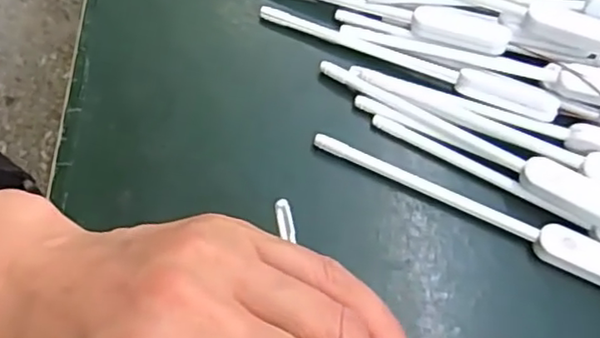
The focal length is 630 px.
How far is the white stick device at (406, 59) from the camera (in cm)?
30.2
